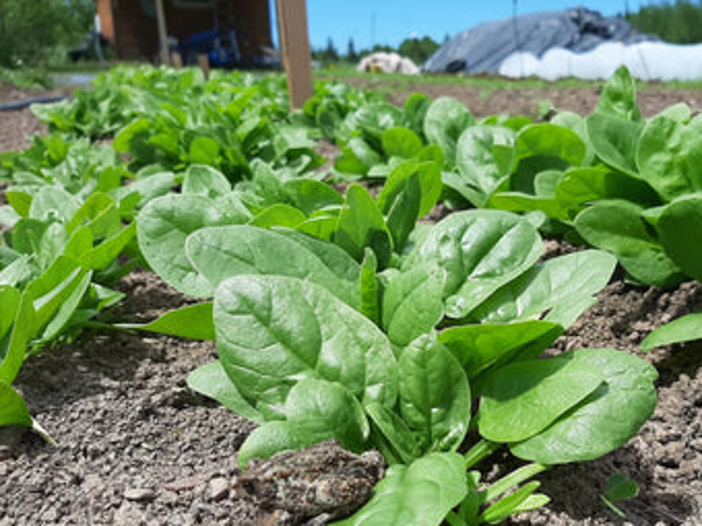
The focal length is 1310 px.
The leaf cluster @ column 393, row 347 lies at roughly six hundred nineteen millimetres from the camera.
